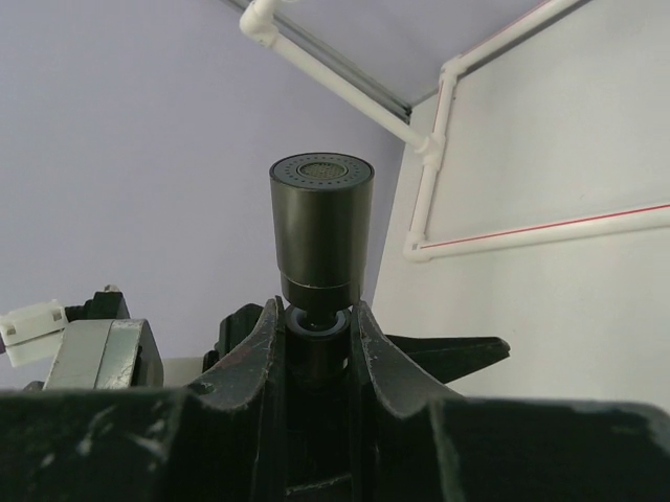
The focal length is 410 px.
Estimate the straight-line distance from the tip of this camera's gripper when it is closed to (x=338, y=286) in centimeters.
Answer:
3.4

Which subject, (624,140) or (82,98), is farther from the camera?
(82,98)

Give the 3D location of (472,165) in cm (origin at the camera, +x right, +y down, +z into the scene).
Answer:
(22.3, -14.4, 66.3)

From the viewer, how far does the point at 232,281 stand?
2.279 ft

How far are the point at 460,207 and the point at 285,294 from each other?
577 millimetres

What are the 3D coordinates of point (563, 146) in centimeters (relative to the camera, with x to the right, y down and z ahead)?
(30.0, -14.1, 53.2)

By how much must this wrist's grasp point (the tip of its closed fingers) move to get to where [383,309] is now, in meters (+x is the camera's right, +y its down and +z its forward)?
(0.089, 0.075, 0.570)

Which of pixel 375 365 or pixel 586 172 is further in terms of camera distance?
pixel 586 172

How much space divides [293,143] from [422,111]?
28.5cm

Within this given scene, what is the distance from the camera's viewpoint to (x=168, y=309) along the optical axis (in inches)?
24.99

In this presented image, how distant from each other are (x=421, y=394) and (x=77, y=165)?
0.666m

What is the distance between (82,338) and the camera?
121 millimetres

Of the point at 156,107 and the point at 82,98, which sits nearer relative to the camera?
the point at 82,98

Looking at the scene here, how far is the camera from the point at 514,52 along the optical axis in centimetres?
67.6

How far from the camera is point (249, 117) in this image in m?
0.746

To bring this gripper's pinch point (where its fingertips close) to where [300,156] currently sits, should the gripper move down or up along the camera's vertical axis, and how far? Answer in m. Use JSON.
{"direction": "up", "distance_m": 0.048}

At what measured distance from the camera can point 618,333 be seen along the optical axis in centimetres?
40.0

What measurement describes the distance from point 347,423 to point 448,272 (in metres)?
0.503

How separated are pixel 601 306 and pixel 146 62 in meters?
0.729

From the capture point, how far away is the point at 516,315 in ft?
1.642

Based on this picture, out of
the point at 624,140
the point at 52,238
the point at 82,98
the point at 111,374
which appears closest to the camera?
the point at 111,374

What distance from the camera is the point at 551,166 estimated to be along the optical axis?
1.761ft

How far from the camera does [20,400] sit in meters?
0.034

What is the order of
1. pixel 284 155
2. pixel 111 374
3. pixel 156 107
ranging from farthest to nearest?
pixel 284 155 → pixel 156 107 → pixel 111 374

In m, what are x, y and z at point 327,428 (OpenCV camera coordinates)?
(-0.003, 0.063, 0.147)

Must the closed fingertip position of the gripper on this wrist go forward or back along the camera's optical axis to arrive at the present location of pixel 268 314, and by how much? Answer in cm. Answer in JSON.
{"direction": "back", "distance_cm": 2.5}

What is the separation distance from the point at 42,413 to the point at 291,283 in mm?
86
